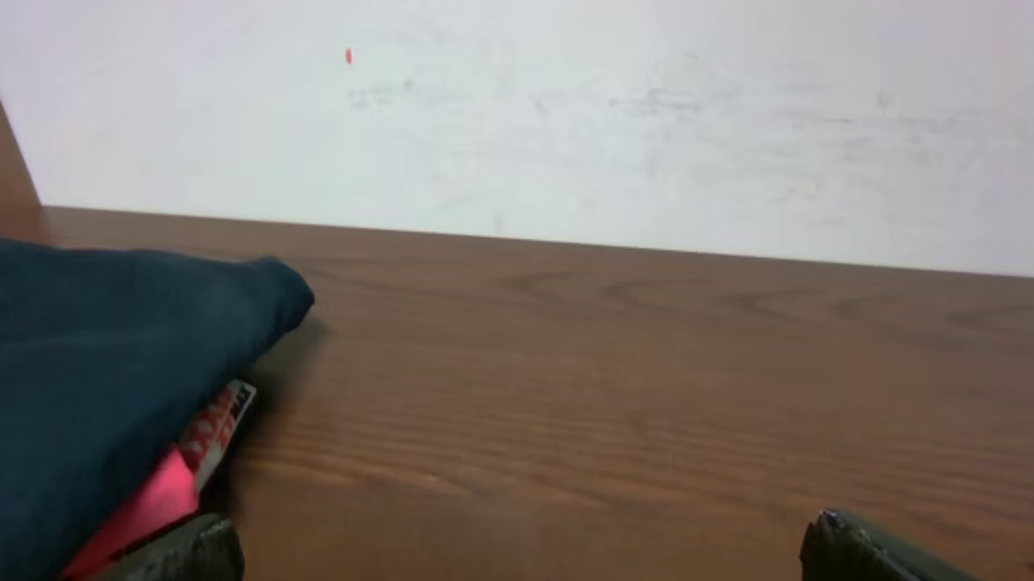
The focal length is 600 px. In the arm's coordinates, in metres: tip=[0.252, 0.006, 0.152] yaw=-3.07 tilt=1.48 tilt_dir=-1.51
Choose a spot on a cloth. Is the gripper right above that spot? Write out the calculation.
Cloth: at (92, 341)
Where the gripper would land: below the picture
Gap right in the picture ≈ -0.190 m
Gap up in the picture ≈ 0.163 m
Picture right, in the arm's axes = (cos(yaw), sin(yaw)) = (cos(-3.07), sin(-3.07)) = (-0.997, -0.072)
Picture up, in the arm's axes = (-sin(yaw), cos(yaw)) = (0.072, -0.997)
Move = gap right × picture right + gap up × picture up = -0.190 × (-0.997, -0.072) + 0.163 × (0.072, -0.997) = (0.201, -0.149) m
New position = tip + move = (0.252, 0.006) + (0.201, -0.149) = (0.453, -0.143) m
Length of the move = √(0.201² + (-0.149)²) = 0.250 m
Lined up (within 0.02 m)? 0.250 ≥ 0.02, so no
